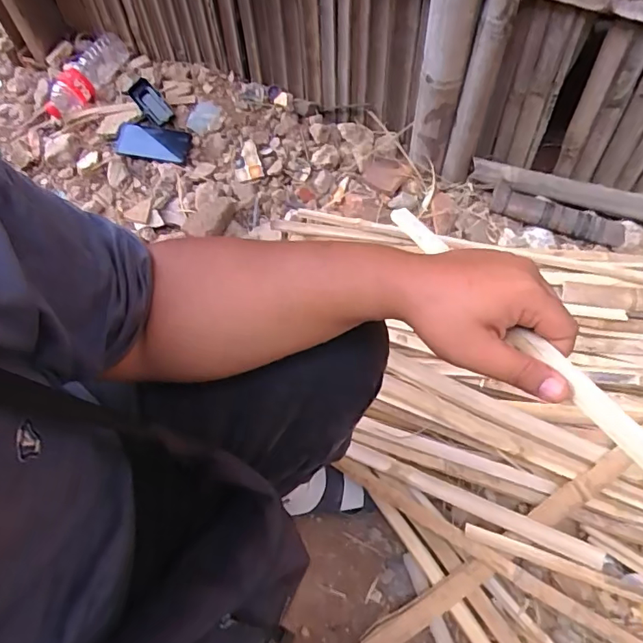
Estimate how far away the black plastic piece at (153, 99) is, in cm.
111.0
